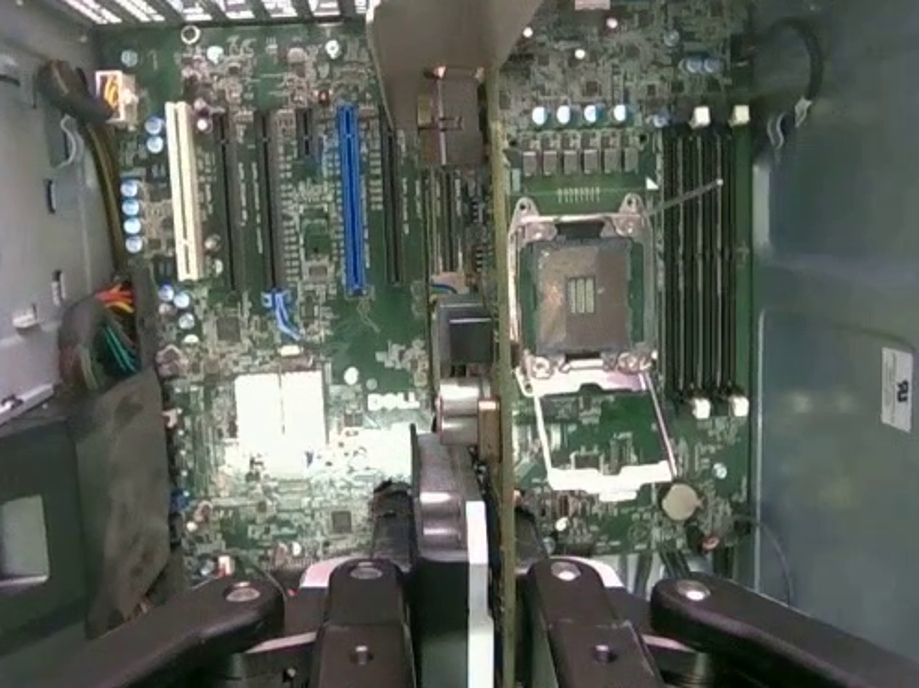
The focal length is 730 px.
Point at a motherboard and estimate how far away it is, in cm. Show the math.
Pixel: (309, 246)
Endpoints: (159, 318), (747, 257)
Size in the image = √((747 − 159)² + (318 − 257)²) = 591 px
Physical size ≈ 30.5 cm
Distance from the camera = focal length × physical size / size in the image = 730 × 30.5 / 591 = 37.7 cm
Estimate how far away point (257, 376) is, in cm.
37.1
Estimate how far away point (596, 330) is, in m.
0.378
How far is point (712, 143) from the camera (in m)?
0.369
